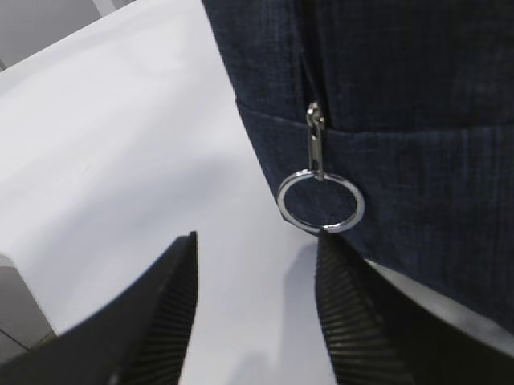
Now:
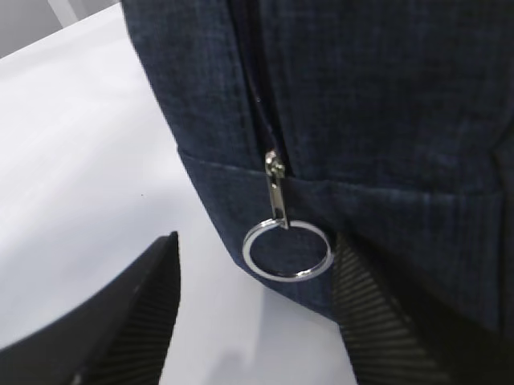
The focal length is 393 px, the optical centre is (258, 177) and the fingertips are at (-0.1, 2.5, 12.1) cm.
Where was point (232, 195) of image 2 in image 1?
[279, 146]
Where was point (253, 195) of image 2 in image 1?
[297, 147]
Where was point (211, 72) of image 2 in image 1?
[267, 23]
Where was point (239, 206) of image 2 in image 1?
[285, 157]
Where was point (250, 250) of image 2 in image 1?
[284, 199]
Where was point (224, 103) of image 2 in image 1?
[277, 54]
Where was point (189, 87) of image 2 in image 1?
[247, 39]
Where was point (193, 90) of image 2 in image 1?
[250, 41]
